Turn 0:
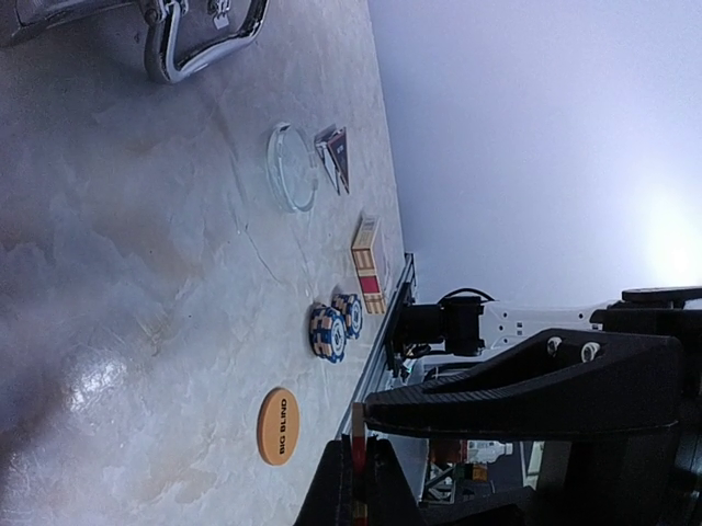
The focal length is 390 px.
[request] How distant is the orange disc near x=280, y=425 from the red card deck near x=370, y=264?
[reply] The actual distance between the red card deck near x=370, y=264 and the orange disc near x=280, y=425 is close to 21.2 centimetres.
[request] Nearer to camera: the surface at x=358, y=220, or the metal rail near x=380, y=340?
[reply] Of the surface at x=358, y=220 and the metal rail near x=380, y=340, the camera is closer to the surface at x=358, y=220.
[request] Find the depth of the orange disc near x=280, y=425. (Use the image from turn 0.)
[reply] The range from the camera to the orange disc near x=280, y=425 is 21.8 centimetres.
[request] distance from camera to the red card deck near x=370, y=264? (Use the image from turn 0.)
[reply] The red card deck near x=370, y=264 has a depth from the camera of 39.6 centimetres.
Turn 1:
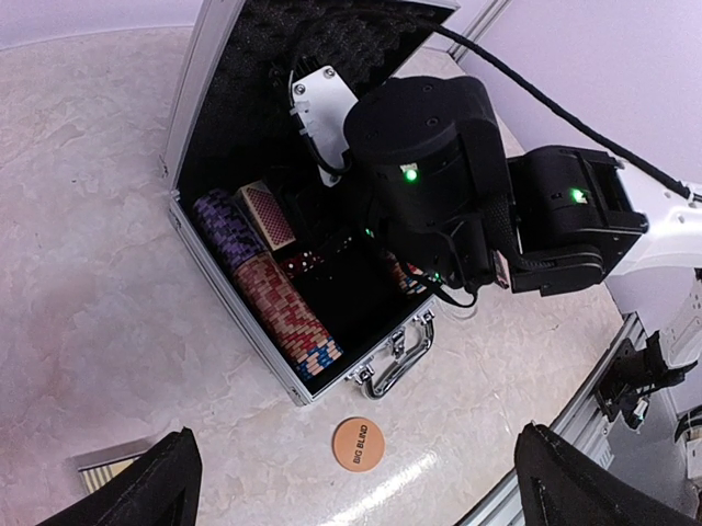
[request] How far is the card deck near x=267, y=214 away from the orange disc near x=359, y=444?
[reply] The card deck near x=267, y=214 and the orange disc near x=359, y=444 are 21.8 centimetres apart.
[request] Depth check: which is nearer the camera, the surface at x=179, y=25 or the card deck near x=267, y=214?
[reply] Between the card deck near x=267, y=214 and the surface at x=179, y=25, the nearer to the camera turns out to be the card deck near x=267, y=214.
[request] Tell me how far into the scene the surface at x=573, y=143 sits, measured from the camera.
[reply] Along the camera's viewing axis, the surface at x=573, y=143 is 70.1 centimetres out.
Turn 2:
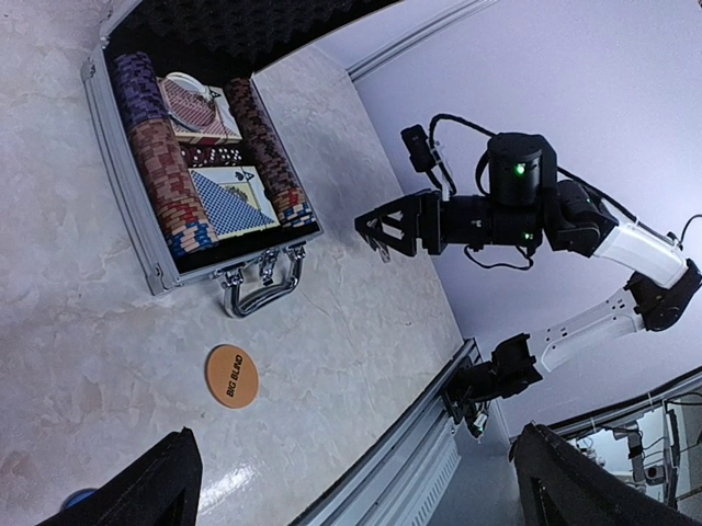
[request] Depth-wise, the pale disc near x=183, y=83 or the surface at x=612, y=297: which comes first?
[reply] Measured from the camera, the closer of the pale disc near x=183, y=83 and the surface at x=612, y=297 is the pale disc near x=183, y=83.
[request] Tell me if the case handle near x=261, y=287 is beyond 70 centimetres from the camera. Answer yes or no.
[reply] no
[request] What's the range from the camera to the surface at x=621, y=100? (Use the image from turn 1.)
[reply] The range from the camera to the surface at x=621, y=100 is 58.8 centimetres.
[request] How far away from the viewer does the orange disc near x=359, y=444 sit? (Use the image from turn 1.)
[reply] The orange disc near x=359, y=444 is at a depth of 30.9 centimetres.
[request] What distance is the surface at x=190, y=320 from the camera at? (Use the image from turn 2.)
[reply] The surface at x=190, y=320 lies at roughly 26.4 centimetres from the camera.
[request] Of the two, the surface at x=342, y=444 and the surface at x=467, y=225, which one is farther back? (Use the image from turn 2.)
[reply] Depth comparison of the surface at x=342, y=444 and the surface at x=467, y=225: the farther is the surface at x=467, y=225.
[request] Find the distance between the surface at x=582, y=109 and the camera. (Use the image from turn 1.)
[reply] The camera sees the surface at x=582, y=109 at a depth of 66.1 centimetres.
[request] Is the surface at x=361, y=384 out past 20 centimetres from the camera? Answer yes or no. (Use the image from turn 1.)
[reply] yes
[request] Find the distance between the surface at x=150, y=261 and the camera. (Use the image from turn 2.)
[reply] The estimated depth of the surface at x=150, y=261 from the camera is 23.8 centimetres.
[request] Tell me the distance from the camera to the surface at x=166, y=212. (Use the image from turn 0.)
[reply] The picture puts the surface at x=166, y=212 at a depth of 14.5 centimetres.
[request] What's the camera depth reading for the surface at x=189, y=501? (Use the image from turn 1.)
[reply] In camera coordinates, the surface at x=189, y=501 has a depth of 8.5 centimetres.
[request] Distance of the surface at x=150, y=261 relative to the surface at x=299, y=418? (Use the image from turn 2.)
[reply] The distance separating the surface at x=299, y=418 and the surface at x=150, y=261 is roughly 18.0 centimetres.
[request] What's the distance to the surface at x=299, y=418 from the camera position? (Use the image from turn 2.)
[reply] The camera is separated from the surface at x=299, y=418 by 31.6 centimetres.
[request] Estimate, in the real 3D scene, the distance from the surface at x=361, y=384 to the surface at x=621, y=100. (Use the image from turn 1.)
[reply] distance from the surface at x=361, y=384 to the surface at x=621, y=100 is roughly 72.7 centimetres
